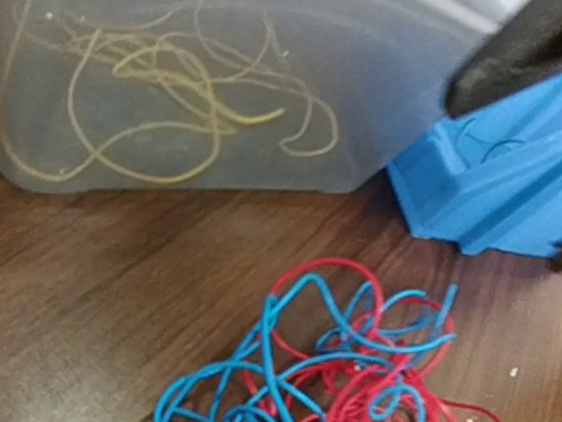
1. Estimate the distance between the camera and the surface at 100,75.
5.4 in
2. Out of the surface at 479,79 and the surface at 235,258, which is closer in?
the surface at 479,79
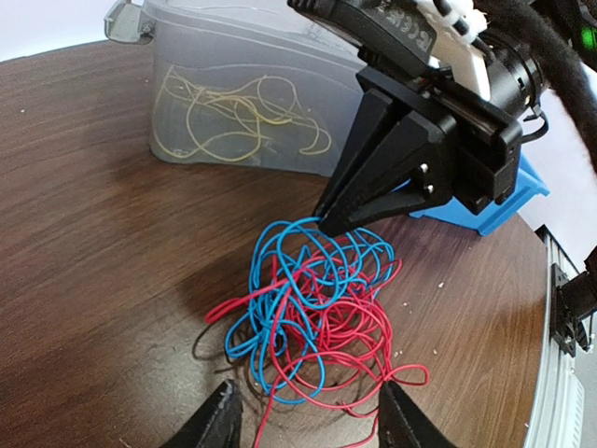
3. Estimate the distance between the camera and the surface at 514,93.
5.2 in
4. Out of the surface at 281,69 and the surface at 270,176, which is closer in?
the surface at 281,69
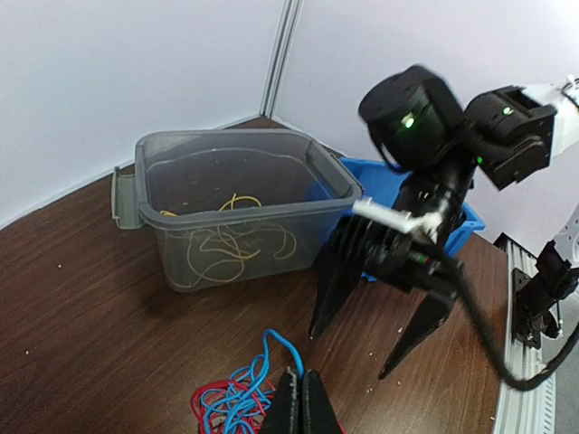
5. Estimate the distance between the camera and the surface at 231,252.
12.3 in
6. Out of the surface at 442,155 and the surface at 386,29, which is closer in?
the surface at 442,155
